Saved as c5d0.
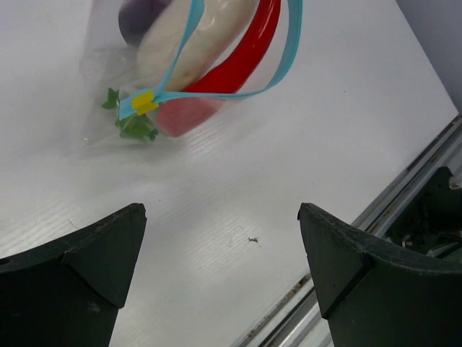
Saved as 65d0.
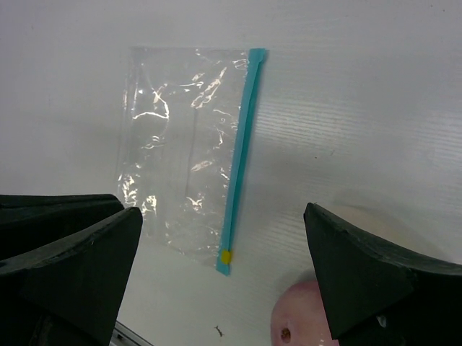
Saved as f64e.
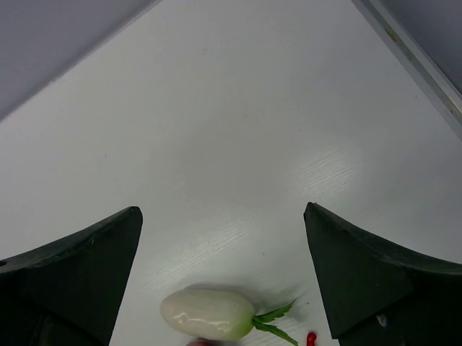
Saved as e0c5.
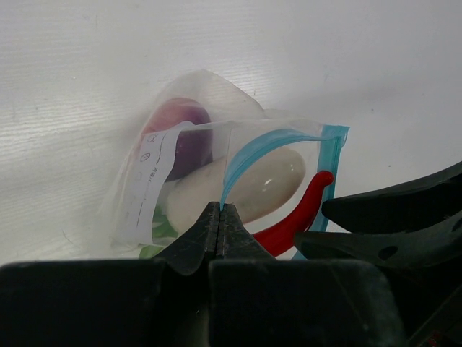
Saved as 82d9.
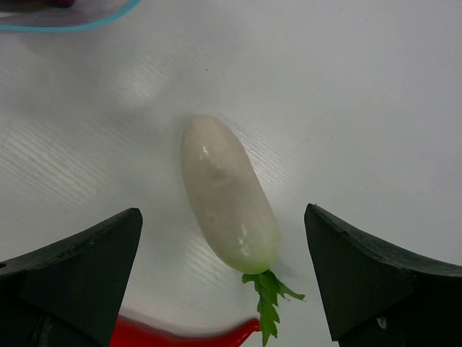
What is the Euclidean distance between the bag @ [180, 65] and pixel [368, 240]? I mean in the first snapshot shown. 16.1 centimetres.
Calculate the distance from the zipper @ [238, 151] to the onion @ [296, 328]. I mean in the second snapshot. 16.1 centimetres.
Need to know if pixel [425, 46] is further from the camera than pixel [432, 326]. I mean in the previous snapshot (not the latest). Yes.
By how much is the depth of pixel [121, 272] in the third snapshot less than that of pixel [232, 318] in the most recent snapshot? 14.6 centimetres.
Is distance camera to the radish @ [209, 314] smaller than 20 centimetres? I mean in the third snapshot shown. No.
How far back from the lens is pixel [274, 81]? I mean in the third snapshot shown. 42.0 centimetres.
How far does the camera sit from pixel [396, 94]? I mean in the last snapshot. 27.3 centimetres.
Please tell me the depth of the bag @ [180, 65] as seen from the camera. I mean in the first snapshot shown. 19.3 centimetres.
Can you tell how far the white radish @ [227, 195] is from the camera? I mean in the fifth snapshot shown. 20.5 centimetres.
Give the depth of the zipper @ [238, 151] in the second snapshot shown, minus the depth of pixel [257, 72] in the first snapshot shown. -8.7 centimetres.
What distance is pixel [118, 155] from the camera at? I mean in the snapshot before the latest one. 27.6 centimetres.
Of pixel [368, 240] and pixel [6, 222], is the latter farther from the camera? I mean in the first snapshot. Yes.
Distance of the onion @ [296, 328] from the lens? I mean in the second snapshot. 20.6 centimetres.
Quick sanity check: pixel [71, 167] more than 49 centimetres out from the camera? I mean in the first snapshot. No.
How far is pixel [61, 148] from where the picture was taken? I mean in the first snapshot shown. 25.8 centimetres.
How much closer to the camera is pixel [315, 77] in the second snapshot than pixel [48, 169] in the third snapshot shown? 27.2 centimetres.
